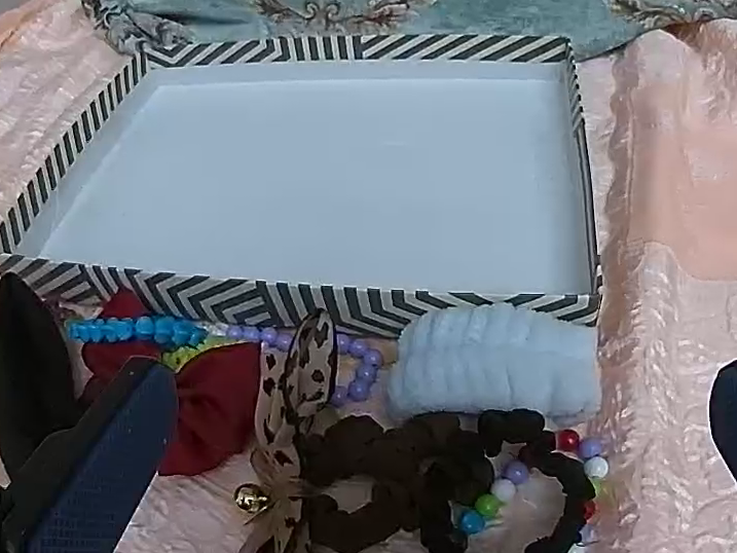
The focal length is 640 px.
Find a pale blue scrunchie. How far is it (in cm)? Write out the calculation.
Location: (494, 369)
Edge pixels: (395, 356), (598, 368)
Apparent size = sqrt((598 - 395)^2 + (368 - 356)^2) = 203 px
Real size ≈ 8.1 cm
Distance from the camera = focal length * real size / apparent size = 640 * 8.1 / 203 = 25.5 cm
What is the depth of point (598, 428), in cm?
24.3
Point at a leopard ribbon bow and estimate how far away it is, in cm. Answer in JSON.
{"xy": [289, 493], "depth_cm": 21.6}
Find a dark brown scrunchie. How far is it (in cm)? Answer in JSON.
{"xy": [387, 466], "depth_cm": 22.1}
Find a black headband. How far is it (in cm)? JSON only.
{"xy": [17, 369], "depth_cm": 23.9}
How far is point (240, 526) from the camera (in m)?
0.22
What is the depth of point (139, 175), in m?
0.39
